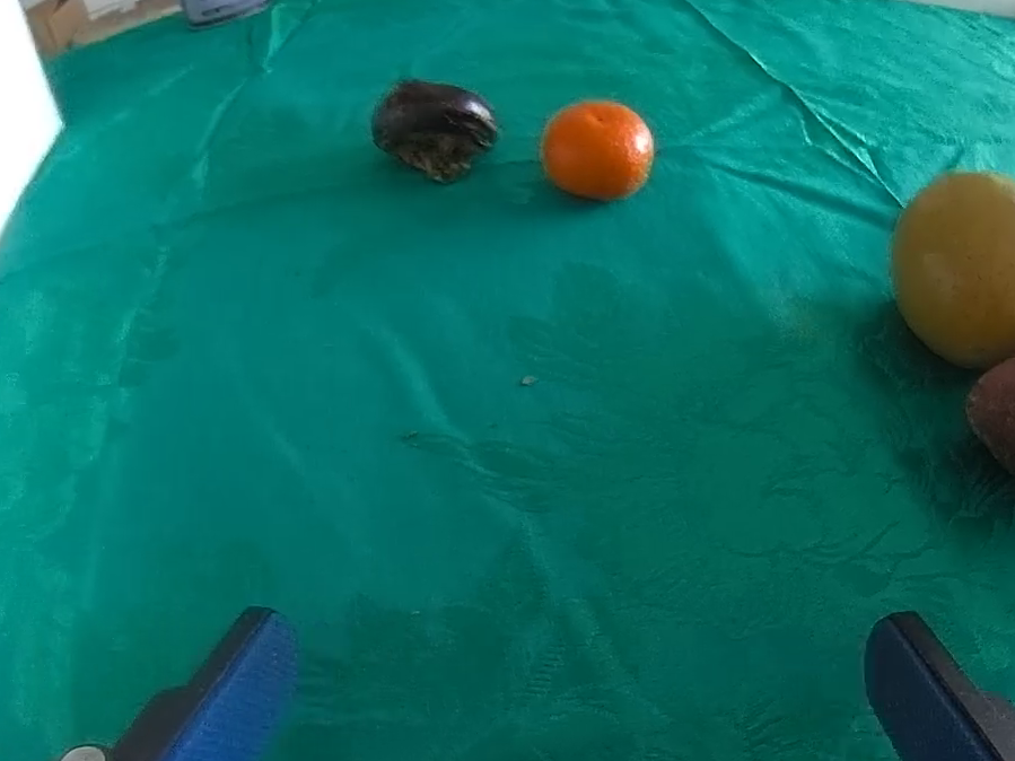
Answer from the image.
Input: If the image is rotated 180 degrees, which side of the small orange at (595, 147) does the dark wrinkled fruit at (431, 125) end up on: left or right?
A) left B) right
Output: B) right
Input: If this shot were displayed mirrored, like a selfie preview, is the dark wrinkled fruit at (431, 125) on the right or left of the small orange at (595, 147)?
A) right B) left
Output: A) right
